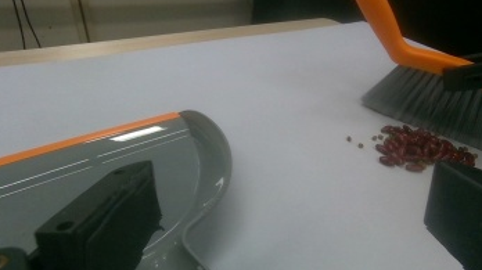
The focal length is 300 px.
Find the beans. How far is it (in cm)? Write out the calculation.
Position in the image: (417, 144)
Edges: (373, 141), (473, 162)
Size in pixels = sqrt((473 - 373)^2 + (162 - 141)^2) = 102 px
Actual size ≈ 9.7 cm
Distance from the camera = focal length * actual size / size in pixels = 300 * 9.7 / 102 = 28.5 cm
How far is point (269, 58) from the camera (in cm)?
42.7
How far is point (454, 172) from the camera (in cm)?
8.5
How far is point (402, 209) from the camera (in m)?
0.23
